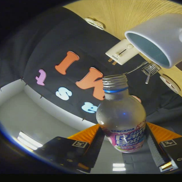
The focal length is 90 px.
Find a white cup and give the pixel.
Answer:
(164, 38)

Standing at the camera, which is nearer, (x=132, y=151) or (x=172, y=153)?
(x=172, y=153)

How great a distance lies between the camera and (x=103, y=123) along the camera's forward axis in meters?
0.103

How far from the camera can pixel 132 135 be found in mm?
94

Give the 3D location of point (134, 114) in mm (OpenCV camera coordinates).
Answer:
(45, 30, 90)

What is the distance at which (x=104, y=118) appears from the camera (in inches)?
3.98

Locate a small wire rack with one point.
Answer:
(151, 69)

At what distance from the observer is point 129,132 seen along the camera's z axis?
92mm

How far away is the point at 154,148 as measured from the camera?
0.062m

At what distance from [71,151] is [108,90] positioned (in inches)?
3.19

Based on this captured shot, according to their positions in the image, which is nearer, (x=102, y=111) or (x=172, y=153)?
(x=172, y=153)

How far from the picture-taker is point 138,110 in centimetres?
9.3

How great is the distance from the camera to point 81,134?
0.354ft

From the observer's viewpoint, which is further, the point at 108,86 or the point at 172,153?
the point at 108,86

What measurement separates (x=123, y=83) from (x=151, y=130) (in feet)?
0.262

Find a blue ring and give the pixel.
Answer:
(115, 91)

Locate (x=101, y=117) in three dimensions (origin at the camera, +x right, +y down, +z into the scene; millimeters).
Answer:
(11, 36, 105)

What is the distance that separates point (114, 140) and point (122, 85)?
8.6 centimetres

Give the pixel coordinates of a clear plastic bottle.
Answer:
(121, 112)

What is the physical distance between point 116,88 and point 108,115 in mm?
35

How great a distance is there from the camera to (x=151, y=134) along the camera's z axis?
8.3 cm
